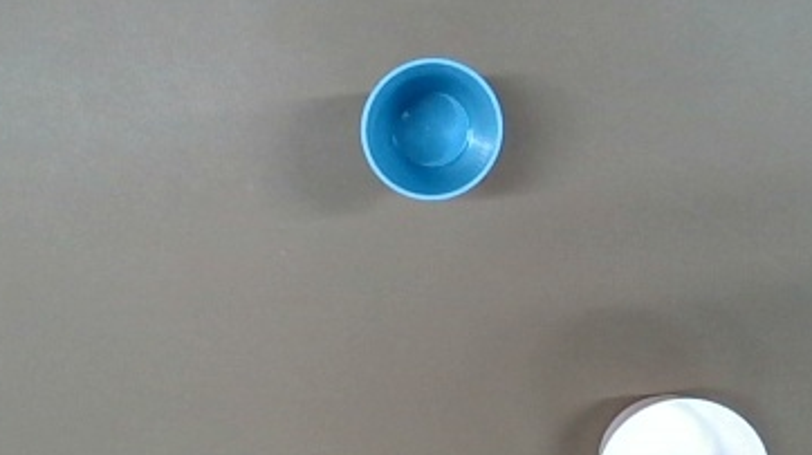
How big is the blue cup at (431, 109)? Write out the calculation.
True size ~ 9.2 cm
Endpoints: (431, 59), (431, 200)
Size in pixels = 200 - 59 = 141 px
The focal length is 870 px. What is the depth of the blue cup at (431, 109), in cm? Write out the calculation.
Distance from the camera = focal length * true size / size in pixels = 870 * 9.2 / 141 = 56.8 cm
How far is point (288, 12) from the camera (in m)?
0.608
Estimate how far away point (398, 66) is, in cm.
61.0
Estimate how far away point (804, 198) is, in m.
0.609
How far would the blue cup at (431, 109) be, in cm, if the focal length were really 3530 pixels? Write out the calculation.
Distance from the camera = focal length * true size / size in pixels = 3530 * 9.2 / 141 = 230.3 cm
